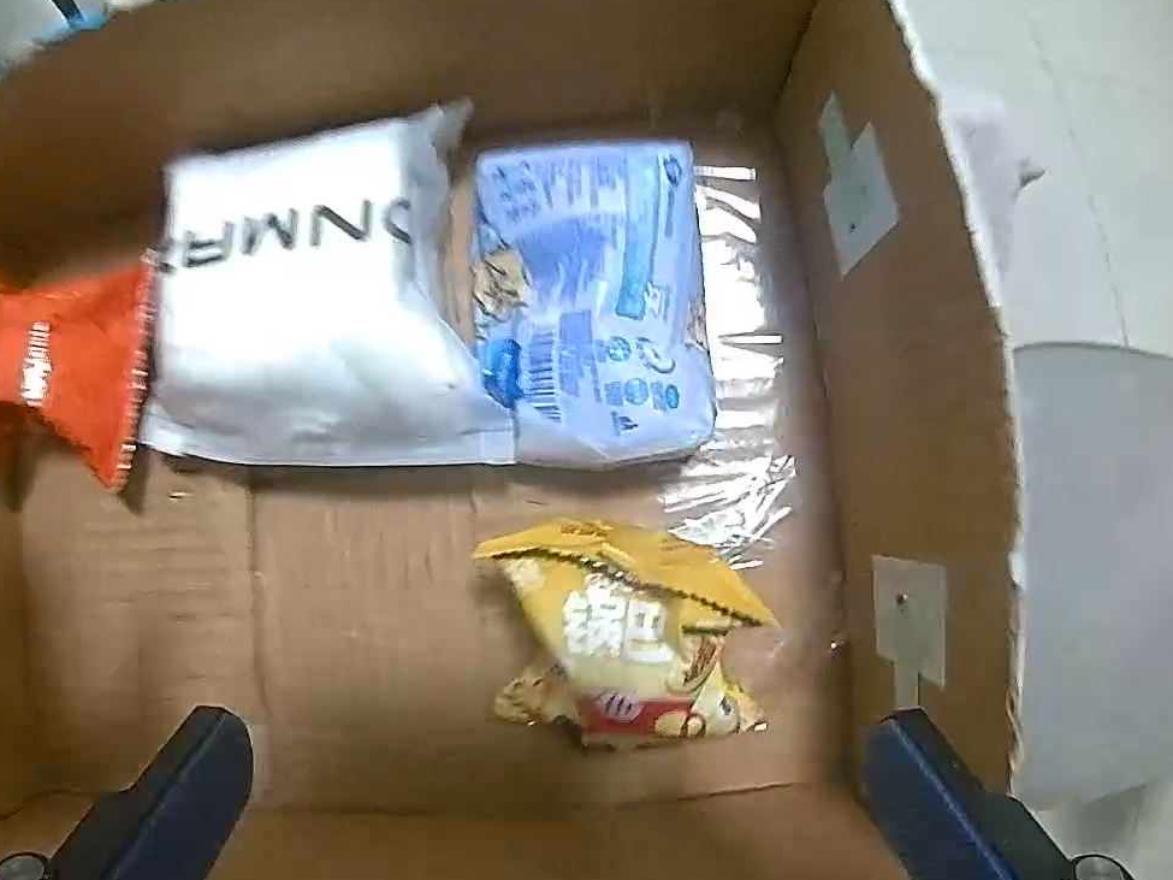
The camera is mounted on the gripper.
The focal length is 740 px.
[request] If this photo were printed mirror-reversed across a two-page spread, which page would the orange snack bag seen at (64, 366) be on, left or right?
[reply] right
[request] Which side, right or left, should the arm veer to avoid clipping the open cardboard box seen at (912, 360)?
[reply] left
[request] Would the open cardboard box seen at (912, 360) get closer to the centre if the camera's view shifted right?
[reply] yes
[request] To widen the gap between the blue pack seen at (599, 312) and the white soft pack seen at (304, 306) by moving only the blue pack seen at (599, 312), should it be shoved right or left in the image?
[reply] right
